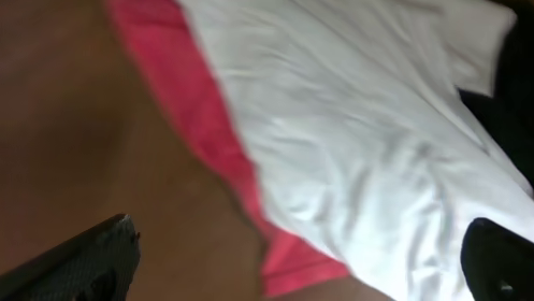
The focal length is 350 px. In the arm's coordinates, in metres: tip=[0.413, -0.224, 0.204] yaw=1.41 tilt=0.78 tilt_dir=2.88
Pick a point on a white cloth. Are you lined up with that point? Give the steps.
White cloth: pixel (344, 41)
Going straight down, the gripper lands at: (275, 233)
Offset right in the picture ≈ 0.060 m
Offset up in the picture ≈ 0.170 m
Picture right, in the arm's axes = (cos(yaw), sin(yaw)) = (cos(1.41), sin(1.41)) = (0.160, 0.987)
Picture up, in the arm's axes = (-sin(yaw), cos(yaw)) = (-0.987, 0.160)
Move = offset right * picture right + offset up * picture up = 0.060 * (0.160, 0.987) + 0.170 * (-0.987, 0.160) = (-0.158, 0.086) m
Goal = tip + move = (0.413, -0.224) + (-0.158, 0.086) = (0.255, -0.138) m
Distance to move = sqrt((-0.158)^2 + 0.086^2) = 0.180 m
Lined up (within 0.02 m)? 0.180 >= 0.02, so no
